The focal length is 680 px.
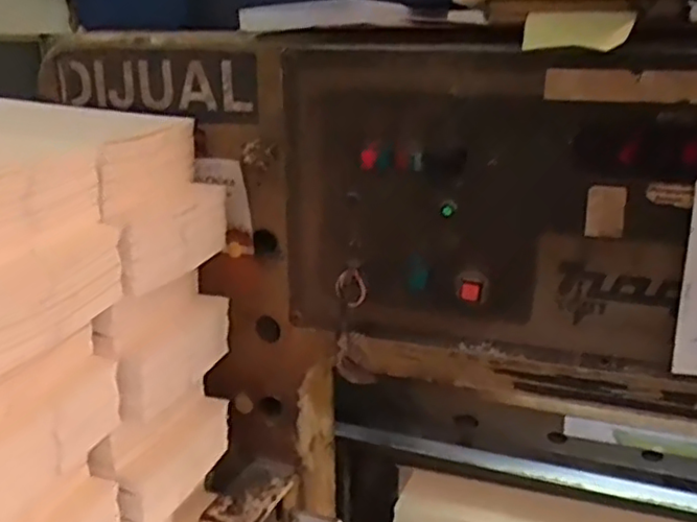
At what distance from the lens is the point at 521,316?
0.554 metres

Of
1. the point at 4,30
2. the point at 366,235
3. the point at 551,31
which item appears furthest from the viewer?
the point at 4,30

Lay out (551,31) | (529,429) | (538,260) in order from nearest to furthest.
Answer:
(551,31) < (538,260) < (529,429)

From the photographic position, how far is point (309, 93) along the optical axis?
57.5cm

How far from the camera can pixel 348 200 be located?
589mm

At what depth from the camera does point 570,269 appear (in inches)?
20.75

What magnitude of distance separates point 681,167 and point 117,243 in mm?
425

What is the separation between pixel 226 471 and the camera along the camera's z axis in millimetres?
780

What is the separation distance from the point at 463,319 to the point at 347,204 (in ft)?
0.462

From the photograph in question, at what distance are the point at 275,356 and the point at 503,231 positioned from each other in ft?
0.968

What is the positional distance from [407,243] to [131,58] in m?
0.331

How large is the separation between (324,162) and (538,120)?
18.3cm

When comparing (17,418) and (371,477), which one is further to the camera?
(371,477)

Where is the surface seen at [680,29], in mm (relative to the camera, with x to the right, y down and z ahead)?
(224, -156, 447)

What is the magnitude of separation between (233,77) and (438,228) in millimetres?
245

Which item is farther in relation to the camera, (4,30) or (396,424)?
(4,30)

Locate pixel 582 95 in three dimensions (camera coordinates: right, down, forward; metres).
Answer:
(0.172, -0.121, 0.491)

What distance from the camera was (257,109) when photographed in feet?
2.113

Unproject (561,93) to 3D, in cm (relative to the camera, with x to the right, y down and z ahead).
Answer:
(15.7, -12.3, 49.3)

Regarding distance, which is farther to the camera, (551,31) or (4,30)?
(4,30)

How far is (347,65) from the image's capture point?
56.0cm

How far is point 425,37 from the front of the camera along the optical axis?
0.554m

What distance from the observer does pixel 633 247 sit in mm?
505
